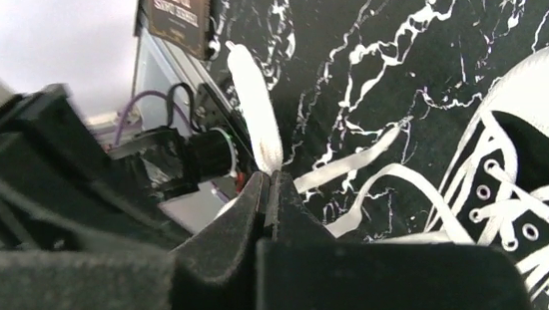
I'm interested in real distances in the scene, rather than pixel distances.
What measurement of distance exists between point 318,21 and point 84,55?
0.470 meters

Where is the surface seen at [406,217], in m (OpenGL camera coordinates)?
(0.112, -0.053, -0.363)

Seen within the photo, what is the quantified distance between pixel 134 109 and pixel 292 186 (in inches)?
28.34

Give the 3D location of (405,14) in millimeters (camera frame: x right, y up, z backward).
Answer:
(98, 105, -312)

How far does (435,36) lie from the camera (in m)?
0.297

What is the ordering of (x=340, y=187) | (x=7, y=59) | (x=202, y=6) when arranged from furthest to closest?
1. (x=7, y=59)
2. (x=202, y=6)
3. (x=340, y=187)

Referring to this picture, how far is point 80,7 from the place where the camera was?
0.633 m

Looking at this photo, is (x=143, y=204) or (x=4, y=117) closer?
(x=4, y=117)

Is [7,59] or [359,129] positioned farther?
[7,59]

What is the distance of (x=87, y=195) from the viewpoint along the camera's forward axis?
215 mm

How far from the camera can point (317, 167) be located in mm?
441

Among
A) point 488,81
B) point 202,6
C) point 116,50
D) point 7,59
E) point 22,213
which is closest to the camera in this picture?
point 22,213

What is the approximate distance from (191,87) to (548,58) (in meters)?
0.491

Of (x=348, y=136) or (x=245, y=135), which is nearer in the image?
(x=348, y=136)

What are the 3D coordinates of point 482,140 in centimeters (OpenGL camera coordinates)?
(12.2, 0.9, -24.6)

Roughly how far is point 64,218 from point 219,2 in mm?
380

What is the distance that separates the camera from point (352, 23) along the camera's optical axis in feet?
1.166

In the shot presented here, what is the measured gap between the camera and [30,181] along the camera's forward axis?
0.624ft

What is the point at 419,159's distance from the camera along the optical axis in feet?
1.106

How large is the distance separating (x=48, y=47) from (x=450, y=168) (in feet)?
2.029

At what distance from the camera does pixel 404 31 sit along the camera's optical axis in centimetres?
31.6

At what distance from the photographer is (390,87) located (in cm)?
34.1

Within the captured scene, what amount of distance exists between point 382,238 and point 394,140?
9.7 centimetres
